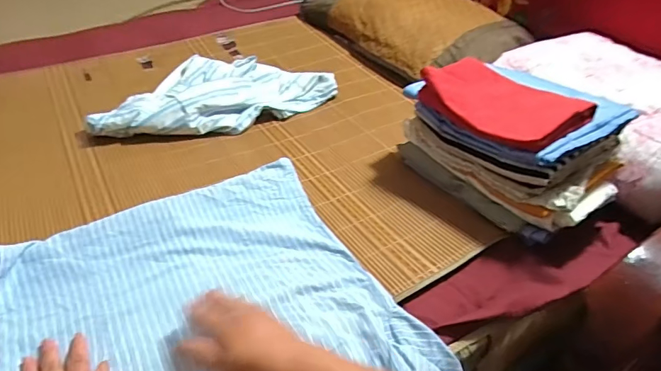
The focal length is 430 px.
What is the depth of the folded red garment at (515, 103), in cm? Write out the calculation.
Edge pixels: (421, 71), (576, 128)
Actual span ≈ 25.9 cm
Span in the image = √((576 − 421)² + (128 − 71)²) = 165 px
Distance from the camera = focal length × actual span ÷ span in the image = 430 × 25.9 ÷ 165 = 67.5 cm
